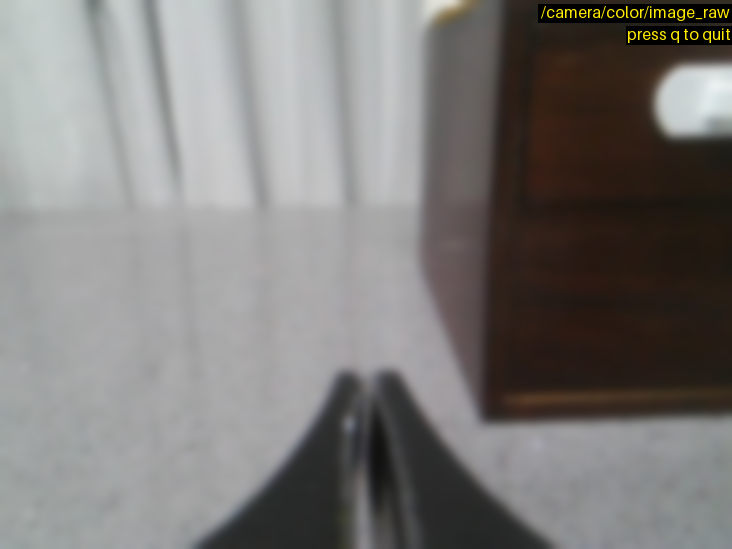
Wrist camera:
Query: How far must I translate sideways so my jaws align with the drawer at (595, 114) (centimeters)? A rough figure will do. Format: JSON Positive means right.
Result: {"right_cm": 10}
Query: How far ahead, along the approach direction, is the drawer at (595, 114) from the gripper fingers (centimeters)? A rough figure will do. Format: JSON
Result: {"estimate_cm": 16}
